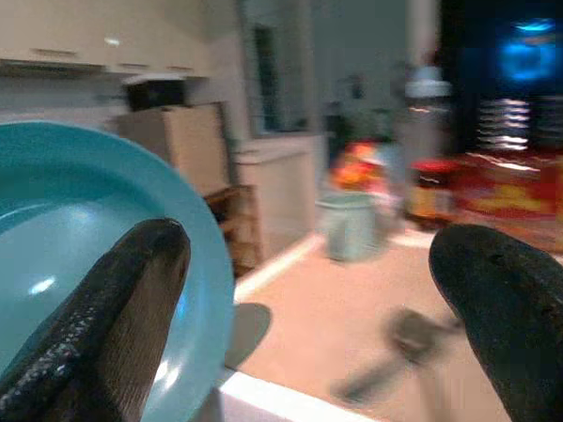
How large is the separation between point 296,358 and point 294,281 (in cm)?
15.4

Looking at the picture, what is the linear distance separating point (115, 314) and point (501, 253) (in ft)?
0.238

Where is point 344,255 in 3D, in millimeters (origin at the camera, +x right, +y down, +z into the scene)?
(82, 57, 494)

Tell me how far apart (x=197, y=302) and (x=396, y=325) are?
0.175 meters

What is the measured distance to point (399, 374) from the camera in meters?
0.280

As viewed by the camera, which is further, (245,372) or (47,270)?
(245,372)

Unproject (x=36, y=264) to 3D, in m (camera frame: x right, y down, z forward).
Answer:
(-0.146, 0.032, 0.226)

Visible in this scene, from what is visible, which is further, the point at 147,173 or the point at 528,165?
the point at 528,165

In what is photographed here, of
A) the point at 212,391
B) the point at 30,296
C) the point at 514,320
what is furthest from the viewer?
the point at 212,391

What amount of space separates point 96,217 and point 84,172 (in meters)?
0.030

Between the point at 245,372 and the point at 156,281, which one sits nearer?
the point at 156,281

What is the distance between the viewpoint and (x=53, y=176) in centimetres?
23.6

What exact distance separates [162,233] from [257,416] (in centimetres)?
23.0

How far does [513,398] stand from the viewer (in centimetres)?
7.2

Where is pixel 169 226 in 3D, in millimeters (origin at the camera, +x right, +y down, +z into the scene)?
(-27, 4, 90)

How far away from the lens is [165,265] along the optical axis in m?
0.083

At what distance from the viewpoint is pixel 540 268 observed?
6.9 centimetres

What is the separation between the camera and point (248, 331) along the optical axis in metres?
0.365

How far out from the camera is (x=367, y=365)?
295mm

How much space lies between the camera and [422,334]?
31.9 cm

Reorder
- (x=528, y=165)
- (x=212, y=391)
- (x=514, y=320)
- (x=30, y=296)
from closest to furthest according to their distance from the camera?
(x=514, y=320)
(x=30, y=296)
(x=212, y=391)
(x=528, y=165)

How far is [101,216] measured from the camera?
0.813 ft
